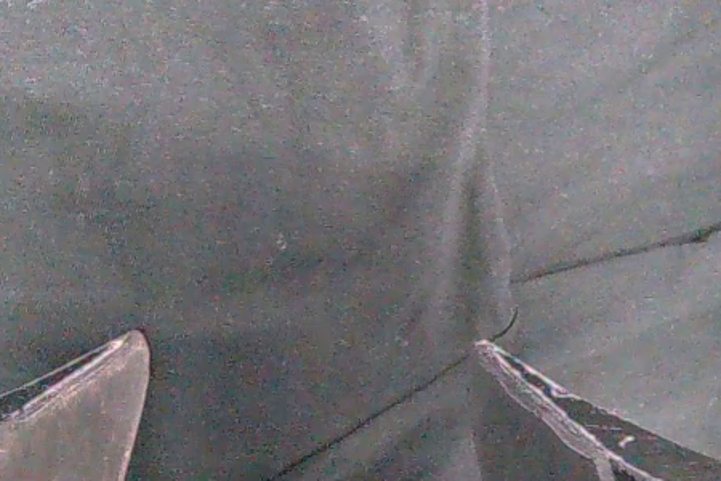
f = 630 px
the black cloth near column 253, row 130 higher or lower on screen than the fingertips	higher
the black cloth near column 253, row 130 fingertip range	6 centimetres
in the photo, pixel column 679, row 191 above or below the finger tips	above
